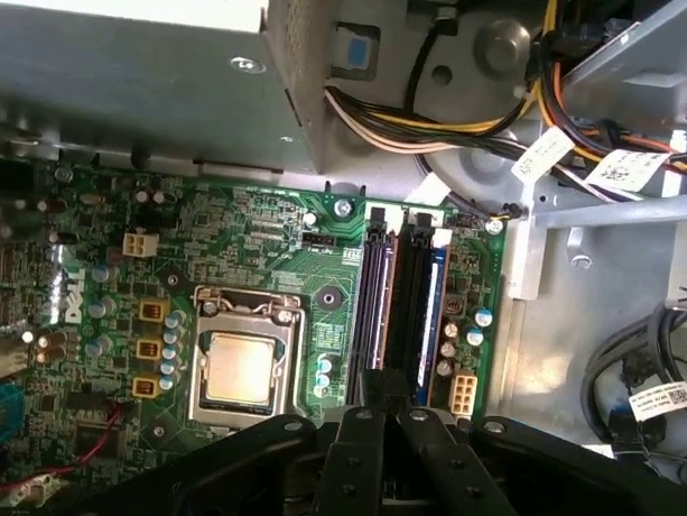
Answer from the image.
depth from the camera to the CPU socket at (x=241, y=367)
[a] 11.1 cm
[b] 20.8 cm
b
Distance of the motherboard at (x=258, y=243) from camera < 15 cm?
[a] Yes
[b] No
b
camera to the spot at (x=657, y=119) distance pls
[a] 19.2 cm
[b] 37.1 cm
a
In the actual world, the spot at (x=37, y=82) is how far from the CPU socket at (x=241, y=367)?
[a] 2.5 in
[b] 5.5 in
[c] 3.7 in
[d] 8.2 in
b
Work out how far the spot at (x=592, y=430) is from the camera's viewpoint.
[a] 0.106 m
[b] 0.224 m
b
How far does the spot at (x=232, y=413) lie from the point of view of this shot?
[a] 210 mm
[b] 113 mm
a
